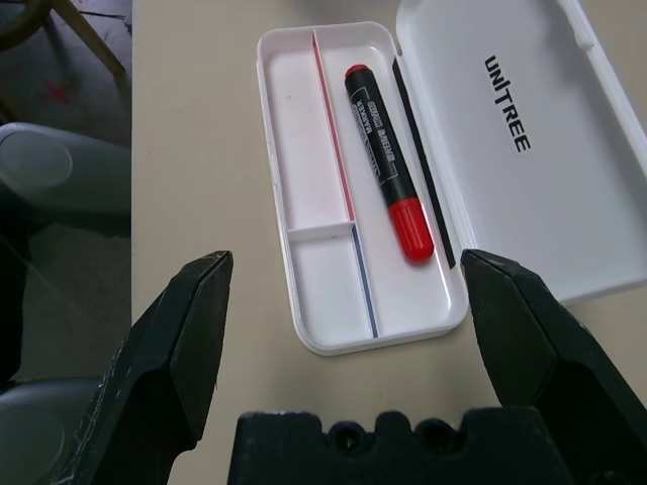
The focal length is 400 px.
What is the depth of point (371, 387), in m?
0.19
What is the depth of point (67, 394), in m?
0.32
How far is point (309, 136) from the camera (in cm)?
23.3
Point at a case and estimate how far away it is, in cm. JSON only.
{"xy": [520, 133], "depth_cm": 17.9}
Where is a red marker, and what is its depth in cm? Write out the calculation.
Pixel: (376, 128)
Endpoints: (373, 169), (403, 158)
Size in pixels = sqrt((403 - 373)**2 + (169 - 158)**2) = 32 px
Real size ~ 1.7 cm
Depth = focal length * real size / size in pixels = 400 * 1.7 / 32 = 21.2 cm
